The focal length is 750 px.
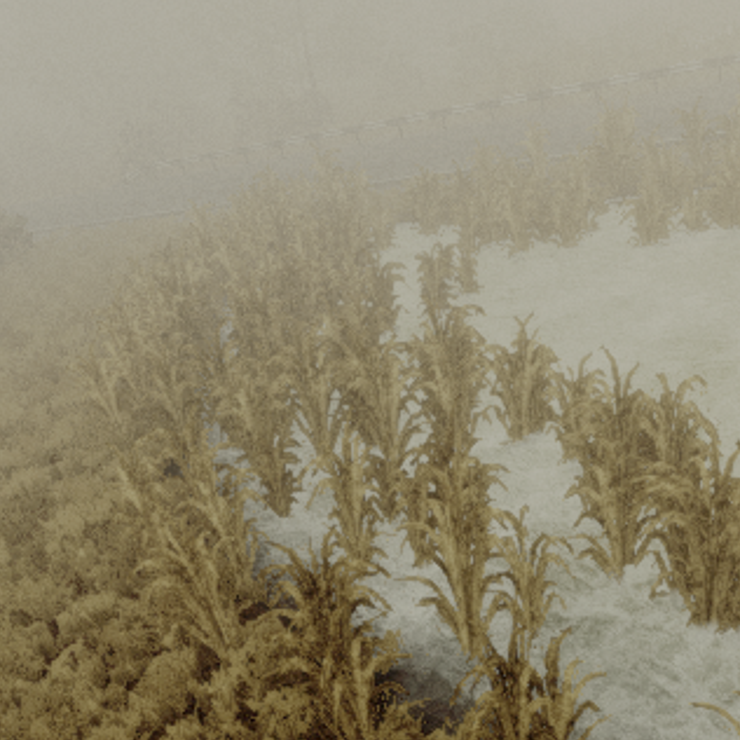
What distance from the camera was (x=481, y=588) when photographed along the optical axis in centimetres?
623

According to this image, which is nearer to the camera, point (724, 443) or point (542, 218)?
point (724, 443)

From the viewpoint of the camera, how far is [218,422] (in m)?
11.0

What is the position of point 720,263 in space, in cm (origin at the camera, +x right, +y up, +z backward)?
(672, 199, -1459)

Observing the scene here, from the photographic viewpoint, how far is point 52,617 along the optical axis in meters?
8.33

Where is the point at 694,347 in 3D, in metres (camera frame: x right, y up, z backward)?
(5.09, 0.31, -11.83)

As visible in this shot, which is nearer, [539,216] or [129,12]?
[539,216]

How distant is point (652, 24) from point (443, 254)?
94.8ft

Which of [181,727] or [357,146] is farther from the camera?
[357,146]

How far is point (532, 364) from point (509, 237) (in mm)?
7677

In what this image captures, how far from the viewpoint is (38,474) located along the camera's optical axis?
10863 millimetres

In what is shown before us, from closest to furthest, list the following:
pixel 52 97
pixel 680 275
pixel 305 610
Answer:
pixel 305 610 < pixel 680 275 < pixel 52 97

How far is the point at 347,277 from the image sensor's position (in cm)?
1440

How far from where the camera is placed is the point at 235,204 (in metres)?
20.9

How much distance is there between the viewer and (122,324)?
13.4 m

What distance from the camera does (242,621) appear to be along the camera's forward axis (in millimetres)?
7572

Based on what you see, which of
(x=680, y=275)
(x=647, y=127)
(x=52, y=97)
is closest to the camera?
(x=680, y=275)

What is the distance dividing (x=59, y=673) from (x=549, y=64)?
32930mm

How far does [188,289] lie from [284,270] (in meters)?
1.85

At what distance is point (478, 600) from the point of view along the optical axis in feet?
20.7

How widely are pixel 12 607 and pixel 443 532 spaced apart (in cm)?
509
